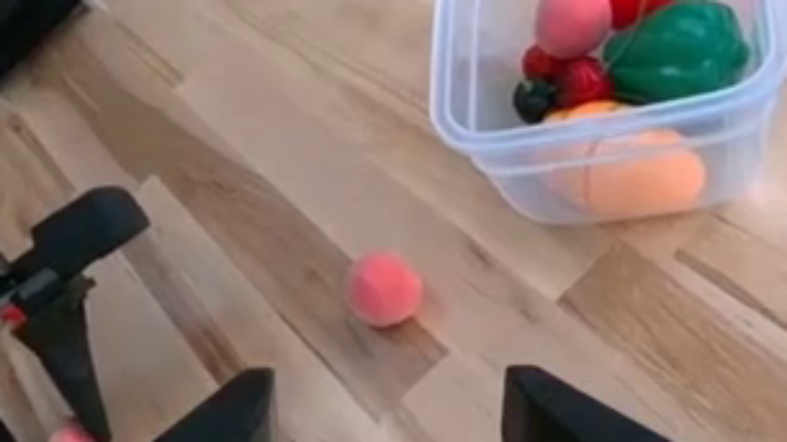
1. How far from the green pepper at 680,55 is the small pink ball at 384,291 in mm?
151
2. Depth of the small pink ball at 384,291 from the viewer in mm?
363
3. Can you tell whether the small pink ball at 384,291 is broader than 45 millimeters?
No
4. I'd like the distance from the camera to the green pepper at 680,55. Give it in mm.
325
